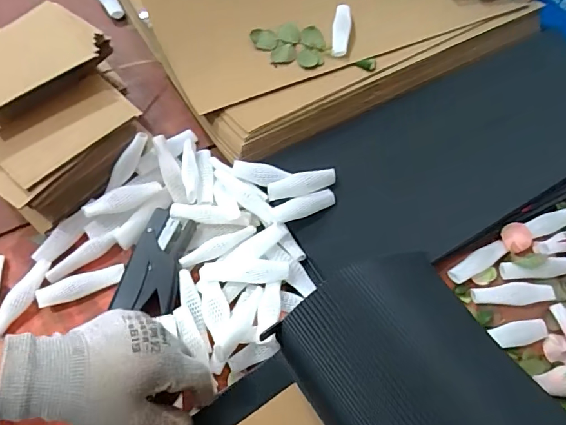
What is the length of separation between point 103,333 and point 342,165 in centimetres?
39.0

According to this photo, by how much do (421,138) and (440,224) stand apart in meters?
0.141

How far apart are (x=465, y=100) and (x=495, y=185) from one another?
0.134 meters

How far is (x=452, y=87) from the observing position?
0.647m

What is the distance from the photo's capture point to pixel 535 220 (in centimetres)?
56.6

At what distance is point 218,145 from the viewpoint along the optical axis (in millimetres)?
575

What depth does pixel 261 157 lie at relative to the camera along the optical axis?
0.542 m

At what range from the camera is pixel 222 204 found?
519mm

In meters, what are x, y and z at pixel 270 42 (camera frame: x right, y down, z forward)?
(-0.017, -0.234, 0.629)

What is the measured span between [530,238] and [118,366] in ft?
1.633

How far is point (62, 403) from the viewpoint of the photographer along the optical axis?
0.283 metres

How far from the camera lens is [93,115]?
502 millimetres

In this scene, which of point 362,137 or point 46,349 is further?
point 362,137

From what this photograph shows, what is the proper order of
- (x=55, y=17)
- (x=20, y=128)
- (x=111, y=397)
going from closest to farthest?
(x=111, y=397) → (x=20, y=128) → (x=55, y=17)

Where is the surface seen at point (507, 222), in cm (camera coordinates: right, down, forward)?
(27.8, 1.3, 54.8)

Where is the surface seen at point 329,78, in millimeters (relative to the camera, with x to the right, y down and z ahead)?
(61, -177, 600)

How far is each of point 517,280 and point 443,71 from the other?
0.318 meters

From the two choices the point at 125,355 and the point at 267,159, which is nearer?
the point at 125,355

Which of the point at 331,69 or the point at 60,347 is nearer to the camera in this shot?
the point at 60,347

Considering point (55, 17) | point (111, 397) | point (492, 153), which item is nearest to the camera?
point (111, 397)

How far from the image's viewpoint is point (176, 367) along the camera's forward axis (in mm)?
312

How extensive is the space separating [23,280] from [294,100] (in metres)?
0.370

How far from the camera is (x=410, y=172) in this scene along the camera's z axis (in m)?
0.661
